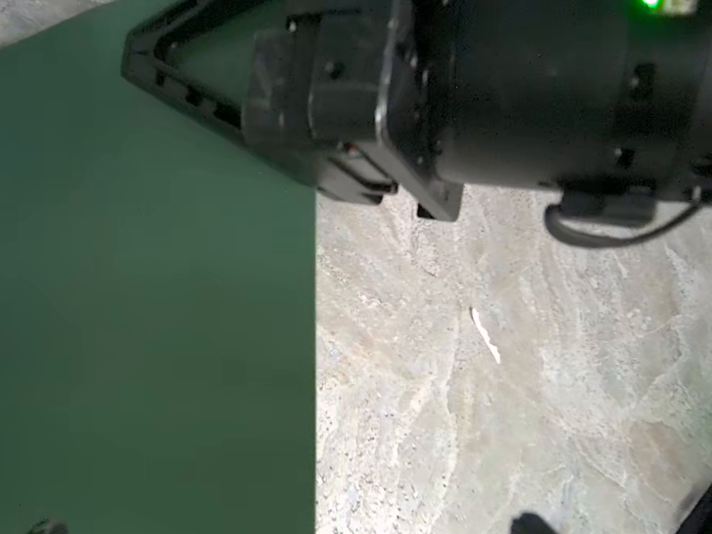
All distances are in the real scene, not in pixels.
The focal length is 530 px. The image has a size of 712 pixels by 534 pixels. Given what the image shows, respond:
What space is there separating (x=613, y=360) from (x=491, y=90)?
29.0cm

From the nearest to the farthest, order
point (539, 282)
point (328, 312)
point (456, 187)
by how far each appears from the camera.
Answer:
point (456, 187), point (328, 312), point (539, 282)

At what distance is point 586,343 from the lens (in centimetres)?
35.2

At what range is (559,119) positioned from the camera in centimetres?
11.0

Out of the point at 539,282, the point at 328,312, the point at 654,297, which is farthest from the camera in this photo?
the point at 654,297

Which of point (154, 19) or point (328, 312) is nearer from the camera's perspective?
point (154, 19)

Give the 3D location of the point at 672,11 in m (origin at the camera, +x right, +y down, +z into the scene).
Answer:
(0.056, -0.043, 0.100)

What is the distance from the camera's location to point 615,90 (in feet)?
0.344

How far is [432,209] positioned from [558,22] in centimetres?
4.6

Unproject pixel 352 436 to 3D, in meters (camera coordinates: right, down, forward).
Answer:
(-0.004, 0.078, 0.273)

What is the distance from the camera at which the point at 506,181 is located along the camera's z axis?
0.412 feet

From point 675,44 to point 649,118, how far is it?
0.012 m

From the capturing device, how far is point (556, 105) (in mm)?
109

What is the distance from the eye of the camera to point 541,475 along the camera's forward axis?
0.313m

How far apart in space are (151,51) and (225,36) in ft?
0.082

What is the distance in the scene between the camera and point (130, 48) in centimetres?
16.2

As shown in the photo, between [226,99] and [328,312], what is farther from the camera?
[328,312]

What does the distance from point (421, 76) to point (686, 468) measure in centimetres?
34.1

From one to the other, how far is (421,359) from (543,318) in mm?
90

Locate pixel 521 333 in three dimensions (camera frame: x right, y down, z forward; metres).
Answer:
(0.094, 0.035, 0.333)

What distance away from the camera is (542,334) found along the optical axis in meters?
0.339

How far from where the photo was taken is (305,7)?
0.103 metres

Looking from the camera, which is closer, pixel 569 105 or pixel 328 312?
pixel 569 105
